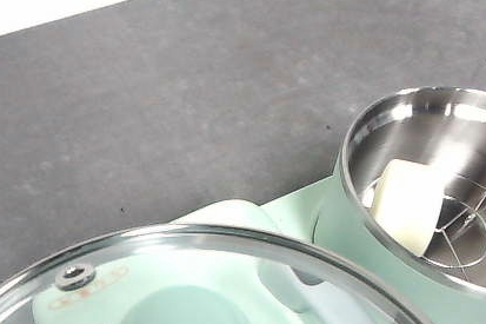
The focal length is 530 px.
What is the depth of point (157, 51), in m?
0.587
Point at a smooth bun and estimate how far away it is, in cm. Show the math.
Position in the image: (407, 207)
Edges: (374, 197), (439, 214)
Size in the image = √((439 − 374)² + (214 − 197)²) = 67 px
Actual size ≈ 3.9 cm
Depth = focal length × actual size ÷ size in the image = 530 × 3.9 ÷ 67 = 30.9 cm
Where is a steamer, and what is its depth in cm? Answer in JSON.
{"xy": [355, 222], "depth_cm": 30.2}
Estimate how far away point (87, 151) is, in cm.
49.9
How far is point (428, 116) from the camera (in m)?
0.345
